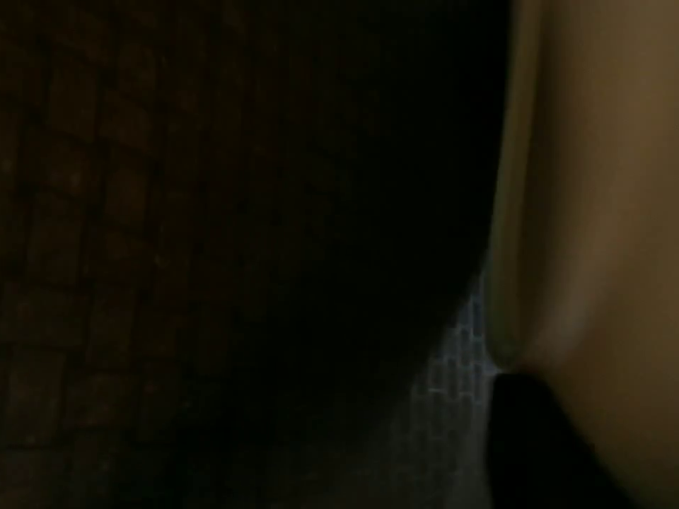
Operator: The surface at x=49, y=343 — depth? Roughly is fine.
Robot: Looking through the camera, the surface at x=49, y=343 is about 8cm away.
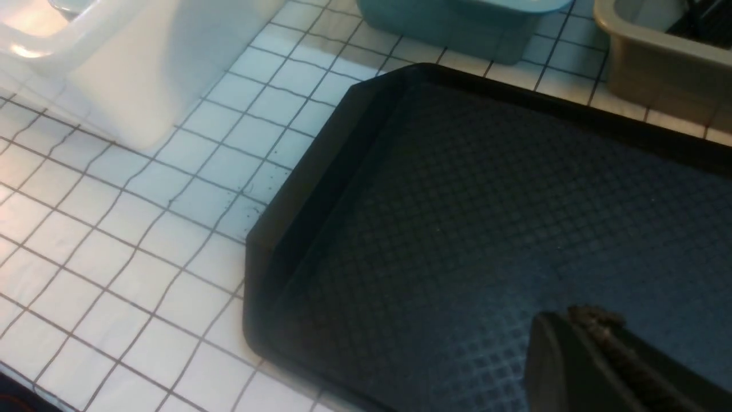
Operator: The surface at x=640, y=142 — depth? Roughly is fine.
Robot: Looking through the camera, the surface at x=640, y=142 is about 44cm away.
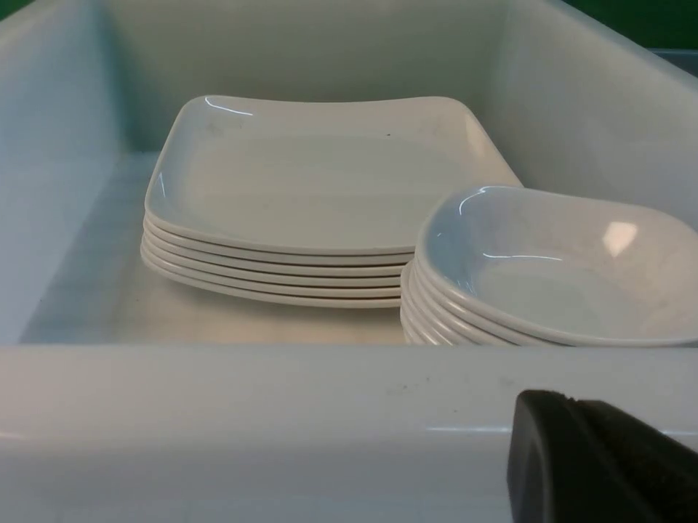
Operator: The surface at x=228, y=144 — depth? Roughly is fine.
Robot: Looking through the camera, the surface at x=228, y=144 is about 50cm away.
